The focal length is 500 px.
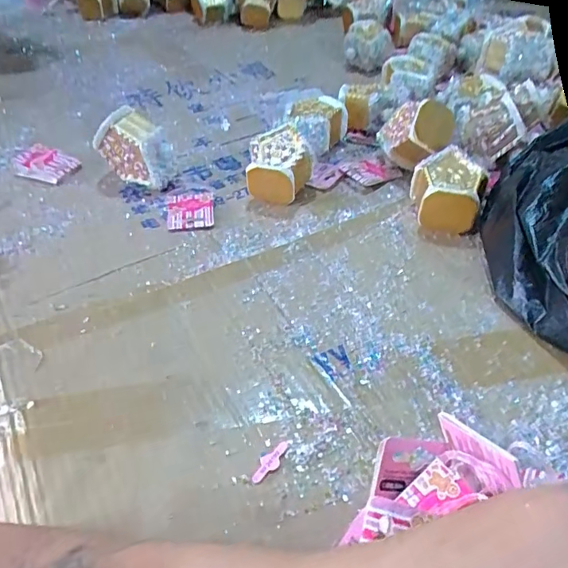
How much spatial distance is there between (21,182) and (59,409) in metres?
0.325

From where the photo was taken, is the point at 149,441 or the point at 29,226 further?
the point at 29,226

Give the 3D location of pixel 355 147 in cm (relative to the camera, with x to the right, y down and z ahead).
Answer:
(8.7, -16.7, 61.7)

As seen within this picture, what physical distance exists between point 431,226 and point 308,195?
0.136 m

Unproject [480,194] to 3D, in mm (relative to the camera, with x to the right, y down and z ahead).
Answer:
(188, -86, 482)

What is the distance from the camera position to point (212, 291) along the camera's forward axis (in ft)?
1.402

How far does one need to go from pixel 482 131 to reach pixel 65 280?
444 mm

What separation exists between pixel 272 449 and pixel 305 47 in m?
0.812

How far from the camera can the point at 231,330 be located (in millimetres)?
391

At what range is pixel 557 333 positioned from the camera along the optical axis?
370 mm

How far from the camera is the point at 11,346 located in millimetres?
381

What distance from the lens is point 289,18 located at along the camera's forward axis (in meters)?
0.976

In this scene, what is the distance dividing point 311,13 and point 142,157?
25.49 inches

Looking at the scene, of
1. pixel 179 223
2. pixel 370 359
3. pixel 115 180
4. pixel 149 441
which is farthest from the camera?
pixel 115 180

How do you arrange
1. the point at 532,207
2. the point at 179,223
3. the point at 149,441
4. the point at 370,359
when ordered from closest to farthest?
the point at 149,441, the point at 370,359, the point at 532,207, the point at 179,223

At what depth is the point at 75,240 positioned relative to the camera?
48.8cm

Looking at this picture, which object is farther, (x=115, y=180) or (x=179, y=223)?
(x=115, y=180)

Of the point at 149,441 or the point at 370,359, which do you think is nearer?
the point at 149,441

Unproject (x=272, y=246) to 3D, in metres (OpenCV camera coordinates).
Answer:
(-0.011, -0.036, 0.475)

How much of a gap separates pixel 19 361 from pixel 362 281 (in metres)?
0.276

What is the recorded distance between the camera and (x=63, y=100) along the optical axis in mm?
659

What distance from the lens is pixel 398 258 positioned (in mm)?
457

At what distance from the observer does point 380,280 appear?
434 mm
